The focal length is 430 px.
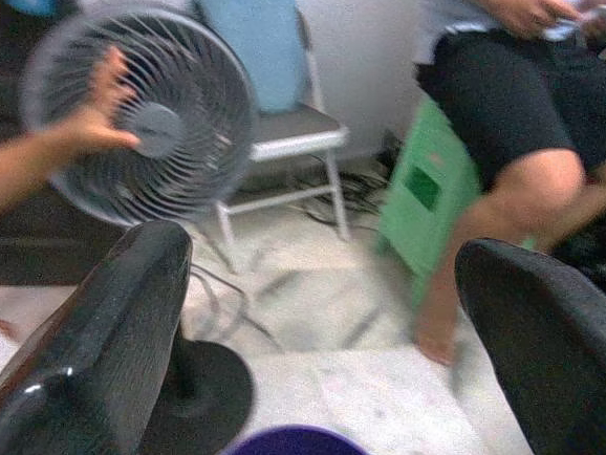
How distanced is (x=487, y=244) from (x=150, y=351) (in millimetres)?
73

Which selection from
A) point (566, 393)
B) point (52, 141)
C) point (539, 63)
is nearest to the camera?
point (566, 393)

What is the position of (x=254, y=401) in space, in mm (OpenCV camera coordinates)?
(-107, 382, 940)

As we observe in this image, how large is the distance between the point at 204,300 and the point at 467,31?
3.029 feet

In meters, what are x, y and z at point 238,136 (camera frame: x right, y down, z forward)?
(-0.082, -0.115, 0.542)

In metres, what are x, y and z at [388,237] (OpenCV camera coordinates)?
(0.262, 0.032, 1.320)

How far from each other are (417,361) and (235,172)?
0.761 m

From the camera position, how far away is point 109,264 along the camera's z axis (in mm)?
74

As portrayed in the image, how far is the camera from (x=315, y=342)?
3.620ft

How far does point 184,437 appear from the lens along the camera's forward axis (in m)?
0.857

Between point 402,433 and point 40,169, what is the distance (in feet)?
2.794

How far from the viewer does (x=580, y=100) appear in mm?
941

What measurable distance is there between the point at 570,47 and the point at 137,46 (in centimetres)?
94.7

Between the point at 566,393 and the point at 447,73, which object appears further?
the point at 447,73

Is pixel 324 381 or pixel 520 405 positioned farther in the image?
pixel 324 381

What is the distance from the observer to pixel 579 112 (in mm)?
950

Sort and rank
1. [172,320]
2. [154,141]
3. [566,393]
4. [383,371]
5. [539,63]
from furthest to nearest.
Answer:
[383,371] > [539,63] > [154,141] > [172,320] > [566,393]

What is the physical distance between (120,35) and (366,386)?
876 mm

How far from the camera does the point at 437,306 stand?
1.020m

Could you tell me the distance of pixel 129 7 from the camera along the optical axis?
0.440 metres

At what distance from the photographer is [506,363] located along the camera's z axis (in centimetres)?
8.5

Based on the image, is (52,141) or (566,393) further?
(52,141)

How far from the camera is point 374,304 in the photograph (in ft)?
4.012
